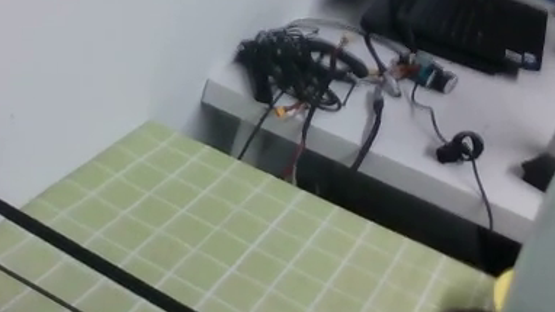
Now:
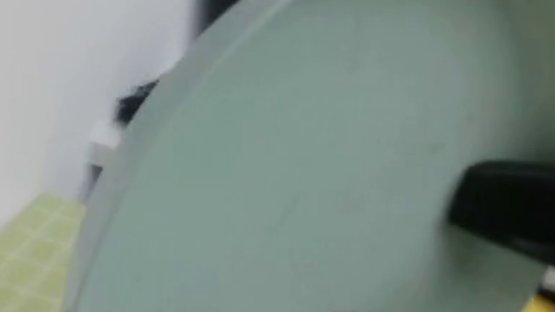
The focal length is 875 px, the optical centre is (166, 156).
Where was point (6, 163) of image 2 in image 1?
[128, 83]
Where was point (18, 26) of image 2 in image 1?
out of view
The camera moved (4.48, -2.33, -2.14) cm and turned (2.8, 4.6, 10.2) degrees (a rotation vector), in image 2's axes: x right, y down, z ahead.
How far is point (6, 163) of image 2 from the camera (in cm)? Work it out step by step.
Match in image 1: (128, 83)
Lens distortion: small
With the camera's turn undone = (128, 83) rotated by (-2.8, -4.6, -10.2) degrees = (49, 140)
Disparity in x = 49 - 6 = 43 px
Pixels from centre = 49 - 166 = -117 px
Depth = (focal length × move right - pixels from centre × move ahead) / disparity = (875 × 4.48 - (-117) × (-2.14)) / 43 = (3920 - 250.38) / 43 = 3669.62 / 43 = 85.3 cm
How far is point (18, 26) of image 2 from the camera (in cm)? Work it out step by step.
Match in image 1: out of view, so can't triangulate
Depth ≈ 79.2 cm
